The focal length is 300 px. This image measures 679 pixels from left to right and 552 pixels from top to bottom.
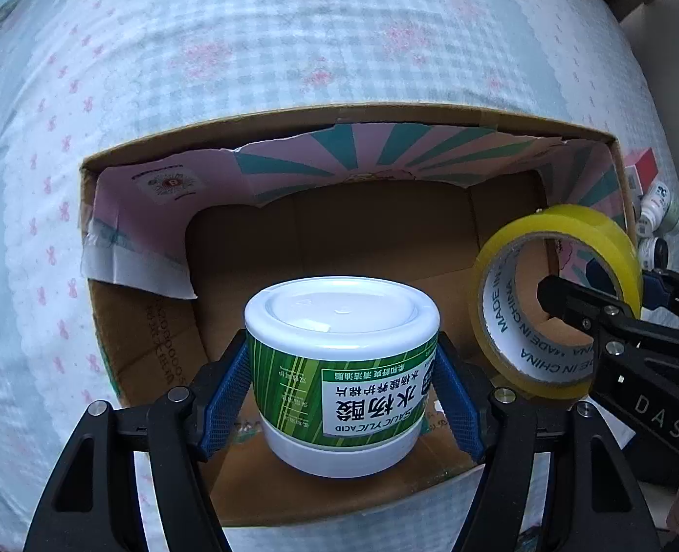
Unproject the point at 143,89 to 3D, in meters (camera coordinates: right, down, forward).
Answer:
(-0.150, -0.138, 0.159)

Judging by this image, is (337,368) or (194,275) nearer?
(337,368)

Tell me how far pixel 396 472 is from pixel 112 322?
0.466ft

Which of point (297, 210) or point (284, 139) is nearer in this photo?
point (284, 139)

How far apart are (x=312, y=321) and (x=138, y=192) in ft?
0.319

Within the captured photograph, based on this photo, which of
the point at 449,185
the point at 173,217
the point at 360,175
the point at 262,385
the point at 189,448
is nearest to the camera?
the point at 189,448

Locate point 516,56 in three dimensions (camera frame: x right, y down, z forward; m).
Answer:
(0.184, -0.224, 0.208)

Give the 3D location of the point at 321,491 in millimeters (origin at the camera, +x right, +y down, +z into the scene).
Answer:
(-9, 104, 118)

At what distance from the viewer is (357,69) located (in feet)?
0.608

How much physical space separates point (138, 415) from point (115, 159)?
0.299 feet

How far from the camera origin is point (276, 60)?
0.175m

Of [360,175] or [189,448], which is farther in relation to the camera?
[360,175]

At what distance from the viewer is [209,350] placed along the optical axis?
7.04 inches

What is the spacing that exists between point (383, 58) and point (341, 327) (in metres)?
0.211

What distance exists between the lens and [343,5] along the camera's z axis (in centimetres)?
17.7

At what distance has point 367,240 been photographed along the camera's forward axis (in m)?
0.194

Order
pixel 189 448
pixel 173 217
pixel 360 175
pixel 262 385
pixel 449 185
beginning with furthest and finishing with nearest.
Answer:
pixel 449 185 > pixel 360 175 > pixel 173 217 > pixel 262 385 > pixel 189 448

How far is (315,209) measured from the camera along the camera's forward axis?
7.34 inches

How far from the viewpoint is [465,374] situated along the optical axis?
0.084 m

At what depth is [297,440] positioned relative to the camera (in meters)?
0.084

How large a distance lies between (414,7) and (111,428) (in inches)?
13.51

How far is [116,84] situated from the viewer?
0.153 meters

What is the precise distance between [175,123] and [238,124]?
121 mm
